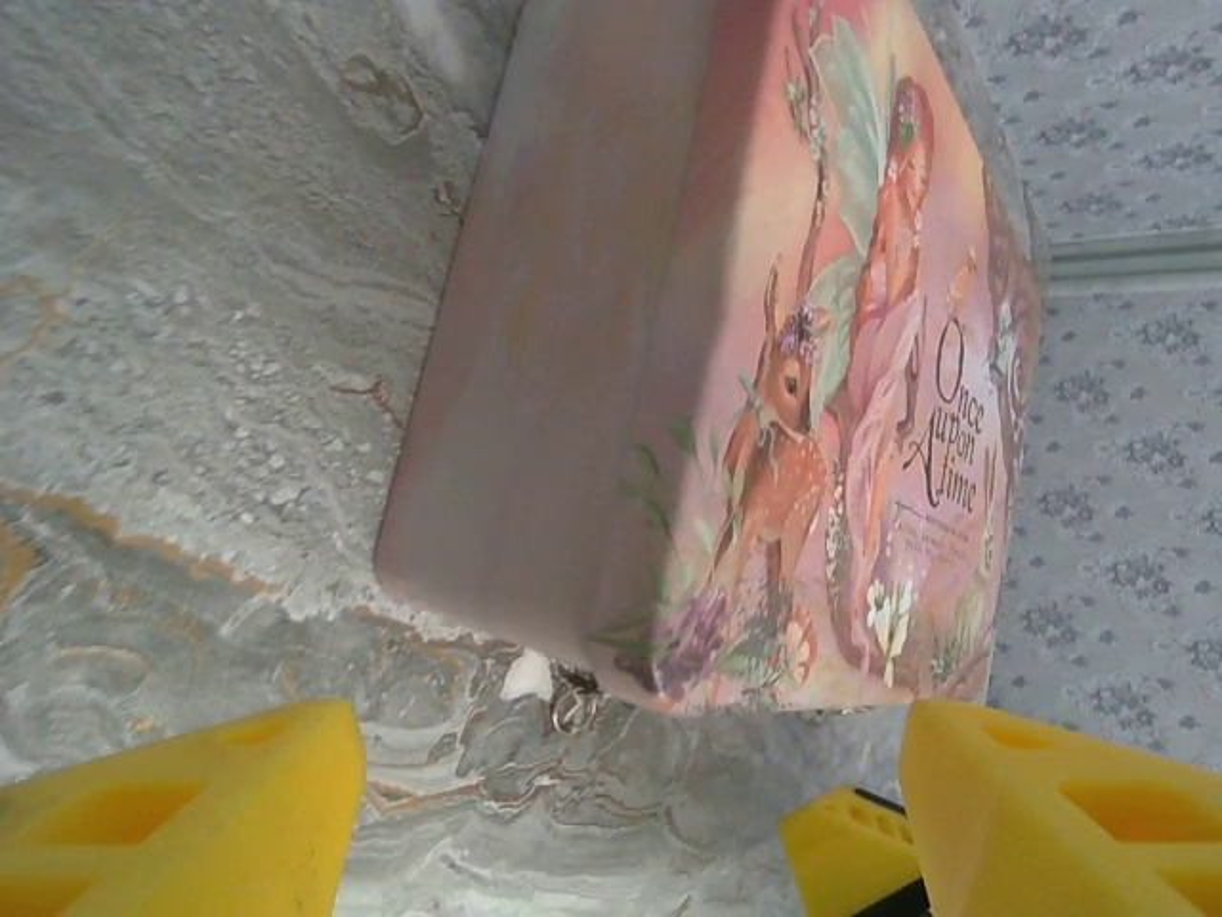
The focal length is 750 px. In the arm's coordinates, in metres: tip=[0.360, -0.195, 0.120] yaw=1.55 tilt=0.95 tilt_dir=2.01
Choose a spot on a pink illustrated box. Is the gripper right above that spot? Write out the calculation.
Pink illustrated box: pixel (711, 459)
Where the gripper would land: (247, 601)
Error right in the image: about 0.045 m
Error up in the image: about 0.032 m
Image right, in the arm's axes = (cos(yaw), sin(yaw)) = (cos(1.55), sin(1.55)) = (0.021, 1.000)
Image up, in the arm's axes = (-sin(yaw), cos(yaw)) = (-1.000, 0.021)
Move = error right * image right + error up * image up = 0.045 * (0.021, 1.000) + 0.032 * (-1.000, 0.021) = (-0.031, 0.046) m
New position = tip + move = (0.360, -0.195) + (-0.031, 0.046) = (0.329, -0.149) m
Distance to move = sqrt((-0.031)^2 + 0.046^2) = 0.055 m
Lined up (within 0.02 m)? 0.055 >= 0.02, so no
